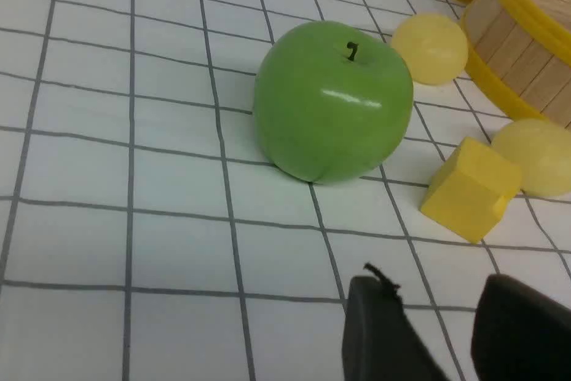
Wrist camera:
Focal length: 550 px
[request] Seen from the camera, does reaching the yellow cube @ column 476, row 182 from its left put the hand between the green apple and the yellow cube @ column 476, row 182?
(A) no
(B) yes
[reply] (B)
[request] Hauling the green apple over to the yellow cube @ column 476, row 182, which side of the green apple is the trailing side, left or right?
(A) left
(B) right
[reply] (A)
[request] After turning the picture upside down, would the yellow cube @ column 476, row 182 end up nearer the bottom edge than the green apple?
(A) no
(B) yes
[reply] (A)
